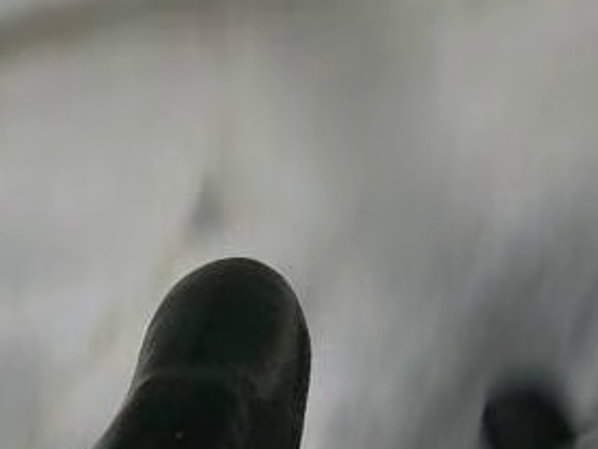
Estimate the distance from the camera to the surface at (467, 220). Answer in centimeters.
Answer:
roughly 64 centimetres
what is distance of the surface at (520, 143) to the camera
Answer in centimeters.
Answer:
roughly 64 centimetres
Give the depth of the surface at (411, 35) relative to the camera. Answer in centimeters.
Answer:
roughly 67 centimetres
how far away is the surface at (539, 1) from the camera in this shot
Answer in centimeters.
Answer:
roughly 65 centimetres
